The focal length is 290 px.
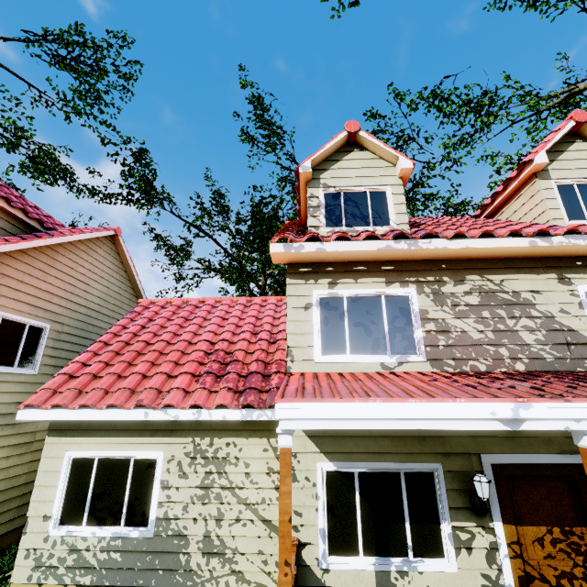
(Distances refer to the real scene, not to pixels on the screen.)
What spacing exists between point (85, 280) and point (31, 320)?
2.30 metres

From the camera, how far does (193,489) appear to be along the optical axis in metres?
5.58

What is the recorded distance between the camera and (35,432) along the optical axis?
8.02 meters

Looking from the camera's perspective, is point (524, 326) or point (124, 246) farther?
point (124, 246)

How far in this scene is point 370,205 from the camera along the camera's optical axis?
253 inches

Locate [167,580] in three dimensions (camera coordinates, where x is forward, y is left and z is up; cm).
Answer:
(514, 221, -502)

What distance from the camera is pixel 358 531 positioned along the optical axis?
452cm

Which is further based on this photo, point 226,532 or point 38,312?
point 38,312

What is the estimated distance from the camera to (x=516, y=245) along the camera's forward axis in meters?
5.39

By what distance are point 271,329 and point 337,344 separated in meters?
2.86

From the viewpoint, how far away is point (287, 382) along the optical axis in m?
4.31

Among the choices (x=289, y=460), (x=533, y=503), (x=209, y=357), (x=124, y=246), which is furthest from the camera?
(x=124, y=246)

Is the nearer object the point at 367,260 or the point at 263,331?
the point at 367,260

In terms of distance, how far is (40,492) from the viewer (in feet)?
18.7

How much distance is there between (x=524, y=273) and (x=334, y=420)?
5.06 m

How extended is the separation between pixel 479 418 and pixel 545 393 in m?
1.04

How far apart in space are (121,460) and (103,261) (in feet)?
24.9

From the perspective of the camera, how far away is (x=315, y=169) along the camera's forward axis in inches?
266

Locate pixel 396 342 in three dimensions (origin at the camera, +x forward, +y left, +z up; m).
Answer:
(5.45, -1.92, -0.91)

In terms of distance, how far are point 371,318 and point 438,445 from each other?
2.34 metres

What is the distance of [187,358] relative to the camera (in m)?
7.00

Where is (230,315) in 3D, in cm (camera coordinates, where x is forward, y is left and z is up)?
(885, 189, -65)

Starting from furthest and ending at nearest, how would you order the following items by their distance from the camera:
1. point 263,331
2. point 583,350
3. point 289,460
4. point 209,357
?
point 263,331
point 209,357
point 583,350
point 289,460
